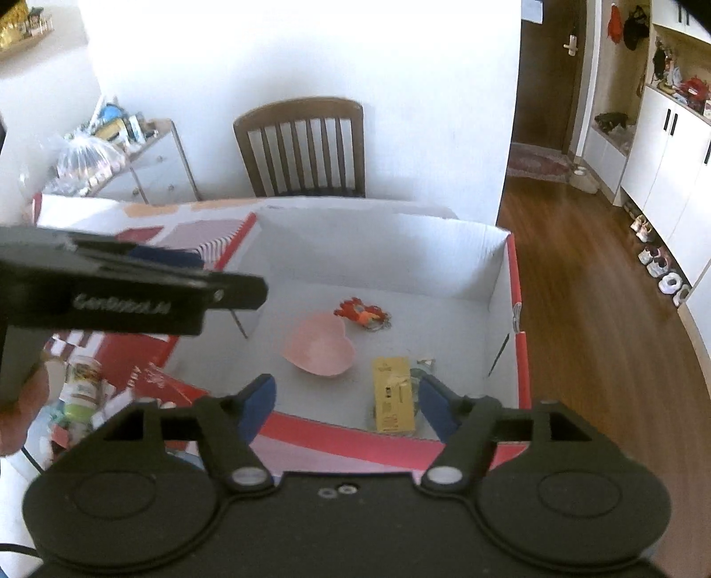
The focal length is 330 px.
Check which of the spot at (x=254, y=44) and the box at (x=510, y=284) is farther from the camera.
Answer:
the spot at (x=254, y=44)
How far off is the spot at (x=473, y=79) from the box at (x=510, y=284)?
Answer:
96.6cm
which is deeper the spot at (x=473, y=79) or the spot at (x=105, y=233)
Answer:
the spot at (x=473, y=79)
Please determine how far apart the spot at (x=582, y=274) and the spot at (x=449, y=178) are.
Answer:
91.6cm
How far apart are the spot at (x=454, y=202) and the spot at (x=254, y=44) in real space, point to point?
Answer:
96.8cm
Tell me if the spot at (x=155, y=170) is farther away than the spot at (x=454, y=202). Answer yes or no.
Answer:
no
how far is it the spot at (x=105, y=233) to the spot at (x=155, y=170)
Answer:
57.9cm
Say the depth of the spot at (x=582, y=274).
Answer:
139.1cm
